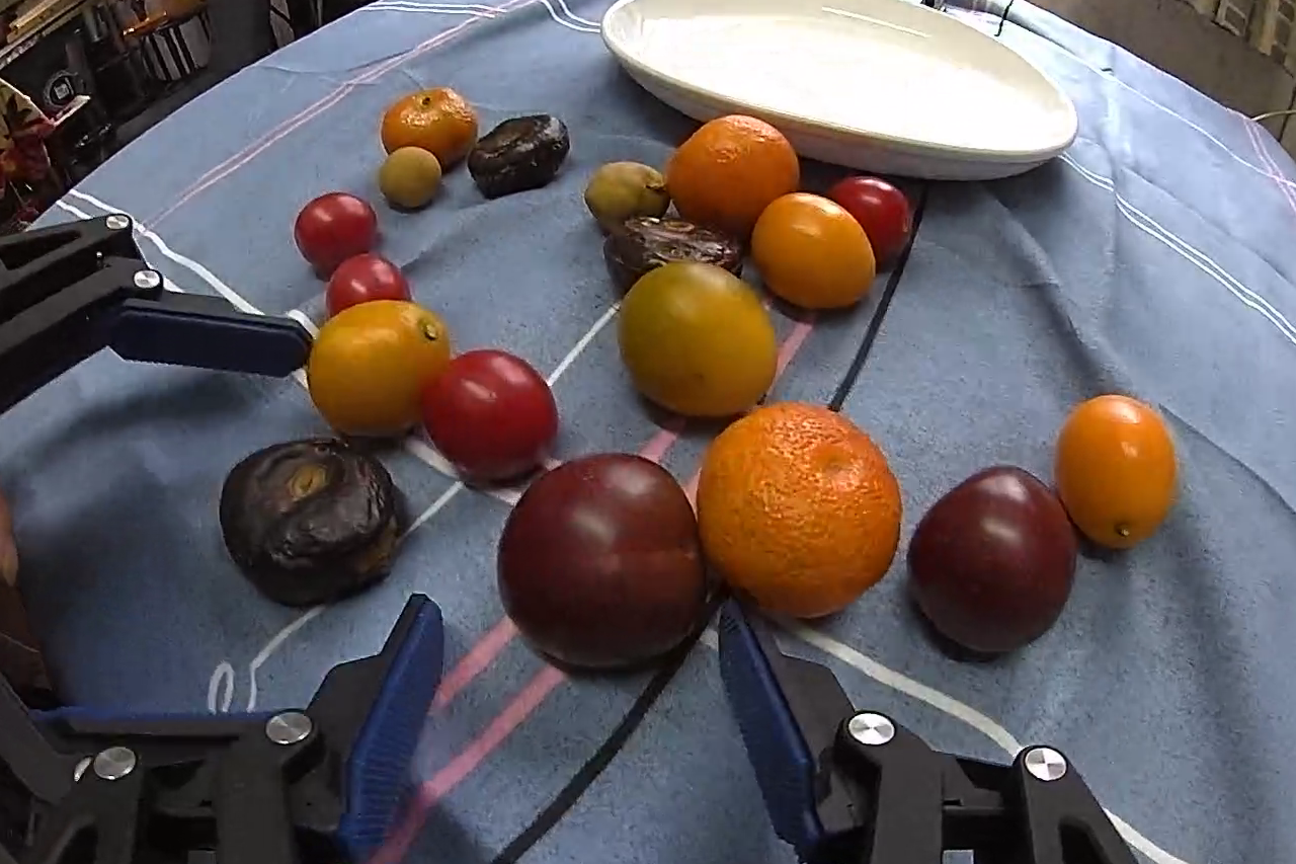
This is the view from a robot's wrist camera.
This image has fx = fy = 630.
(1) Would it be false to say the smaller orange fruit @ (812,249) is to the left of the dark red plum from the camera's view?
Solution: Yes.
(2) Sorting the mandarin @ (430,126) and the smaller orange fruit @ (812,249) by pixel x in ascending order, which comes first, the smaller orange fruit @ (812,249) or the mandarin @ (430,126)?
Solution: The mandarin.
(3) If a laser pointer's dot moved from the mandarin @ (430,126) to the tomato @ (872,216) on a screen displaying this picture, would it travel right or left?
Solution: Right.
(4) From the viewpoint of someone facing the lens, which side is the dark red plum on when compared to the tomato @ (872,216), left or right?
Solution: Right.
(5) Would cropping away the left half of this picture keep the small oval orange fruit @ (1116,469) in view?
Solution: Yes.
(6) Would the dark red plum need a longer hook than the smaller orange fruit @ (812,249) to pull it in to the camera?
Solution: No.
